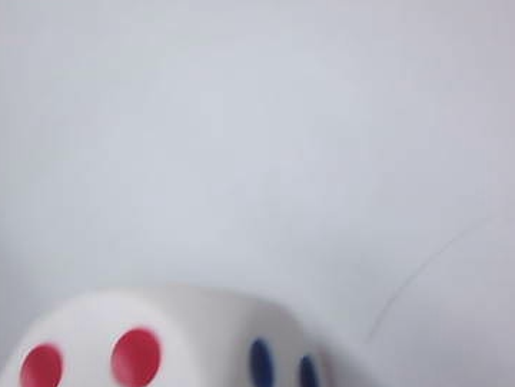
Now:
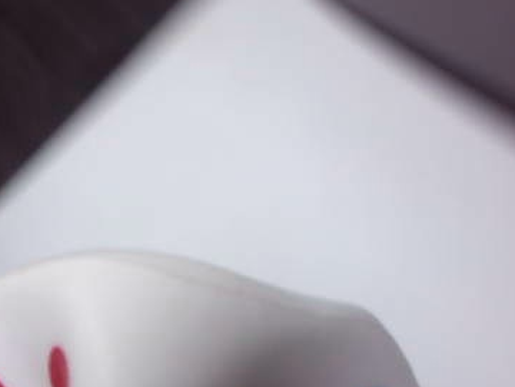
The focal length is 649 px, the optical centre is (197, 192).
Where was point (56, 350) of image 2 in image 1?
moved
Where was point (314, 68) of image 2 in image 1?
out of view
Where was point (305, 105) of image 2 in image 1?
out of view
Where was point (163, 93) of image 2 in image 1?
out of view
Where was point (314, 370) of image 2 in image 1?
moved
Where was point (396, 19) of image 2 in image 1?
out of view
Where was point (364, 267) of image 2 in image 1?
out of view
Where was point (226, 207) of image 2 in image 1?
out of view
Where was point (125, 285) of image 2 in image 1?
moved
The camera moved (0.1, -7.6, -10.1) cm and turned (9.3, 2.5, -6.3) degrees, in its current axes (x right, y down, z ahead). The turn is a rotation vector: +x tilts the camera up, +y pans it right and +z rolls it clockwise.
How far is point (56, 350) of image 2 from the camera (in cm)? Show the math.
In image 1: it moved, so can't triangulate
Depth by eye ≈ 9.9 cm
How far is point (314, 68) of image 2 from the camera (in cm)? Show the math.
In image 1: out of view, so can't triangulate
Depth by eye ≈ 48.1 cm
